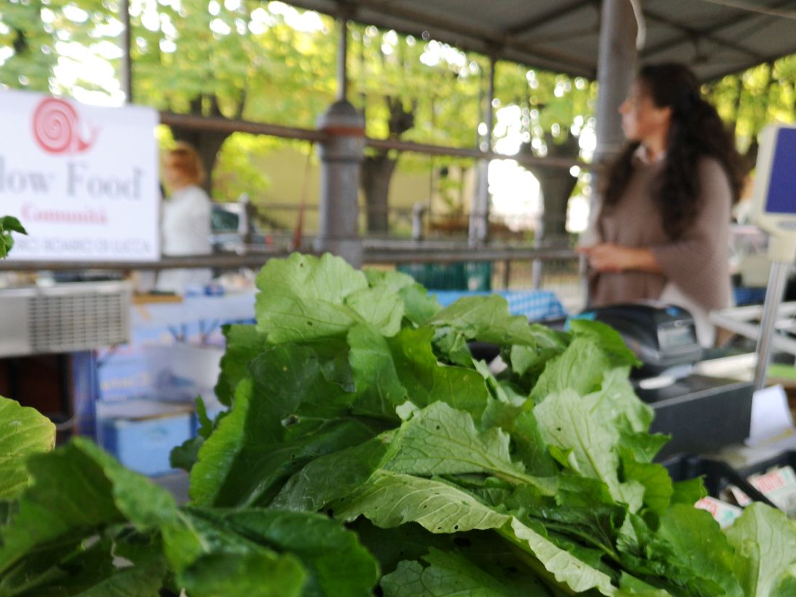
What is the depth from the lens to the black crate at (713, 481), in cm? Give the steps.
Opposite edges: (664, 461), (776, 506)
Physical size across the line of sight ≈ 26.9 cm
Size in pixels = sqrt((776 - 664)^2 + (506 - 461)^2) = 121 px
Focal length ≈ 910 px
Depth = focal length * physical size / size in pixels = 910 * 26.9 / 121 = 202.3 cm
